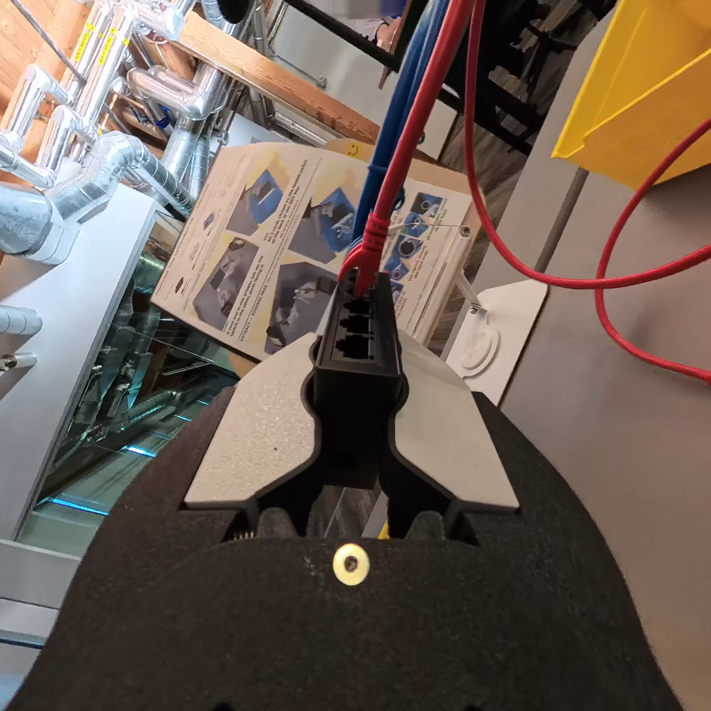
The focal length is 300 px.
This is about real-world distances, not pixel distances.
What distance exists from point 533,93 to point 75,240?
12.358ft

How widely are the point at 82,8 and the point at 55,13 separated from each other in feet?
0.61

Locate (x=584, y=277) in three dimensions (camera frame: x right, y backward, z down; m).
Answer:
(0.258, -0.336, -0.088)

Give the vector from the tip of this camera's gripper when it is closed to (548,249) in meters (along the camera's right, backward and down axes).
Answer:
(0.269, -0.270, -0.139)

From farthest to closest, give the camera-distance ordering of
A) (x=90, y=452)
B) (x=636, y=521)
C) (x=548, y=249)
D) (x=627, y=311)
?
(x=90, y=452)
(x=548, y=249)
(x=627, y=311)
(x=636, y=521)

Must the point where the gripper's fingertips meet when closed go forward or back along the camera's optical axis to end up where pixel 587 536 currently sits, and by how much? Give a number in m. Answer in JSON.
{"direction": "back", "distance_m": 0.086}

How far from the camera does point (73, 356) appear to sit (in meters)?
2.33

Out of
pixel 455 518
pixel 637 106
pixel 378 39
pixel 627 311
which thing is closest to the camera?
pixel 455 518

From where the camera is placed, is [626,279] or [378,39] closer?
[626,279]

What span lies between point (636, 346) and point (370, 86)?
5.73 meters

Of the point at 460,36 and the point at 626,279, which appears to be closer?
the point at 460,36

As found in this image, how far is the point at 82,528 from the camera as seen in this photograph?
2.63m

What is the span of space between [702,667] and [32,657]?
362.4cm

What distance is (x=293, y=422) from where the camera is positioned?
8.1cm

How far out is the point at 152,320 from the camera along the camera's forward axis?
12.803ft

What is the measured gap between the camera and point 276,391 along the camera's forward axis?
92 mm

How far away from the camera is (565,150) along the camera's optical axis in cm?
30.4

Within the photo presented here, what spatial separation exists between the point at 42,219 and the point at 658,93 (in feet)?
9.68

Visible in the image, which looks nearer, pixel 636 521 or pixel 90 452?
pixel 636 521

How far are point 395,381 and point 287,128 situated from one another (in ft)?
17.09

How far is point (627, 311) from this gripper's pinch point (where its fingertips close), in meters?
0.29

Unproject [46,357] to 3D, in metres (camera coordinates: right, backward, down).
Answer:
(-2.378, -2.293, 0.018)

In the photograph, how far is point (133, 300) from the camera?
12.372 feet

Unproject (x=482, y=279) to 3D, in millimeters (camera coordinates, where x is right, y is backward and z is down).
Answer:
(233, -549, -140)

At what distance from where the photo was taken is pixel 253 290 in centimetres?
39.0

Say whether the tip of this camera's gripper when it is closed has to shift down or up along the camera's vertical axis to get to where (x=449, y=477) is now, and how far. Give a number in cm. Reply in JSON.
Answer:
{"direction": "down", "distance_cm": 3.6}

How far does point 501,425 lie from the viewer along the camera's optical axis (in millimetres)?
81
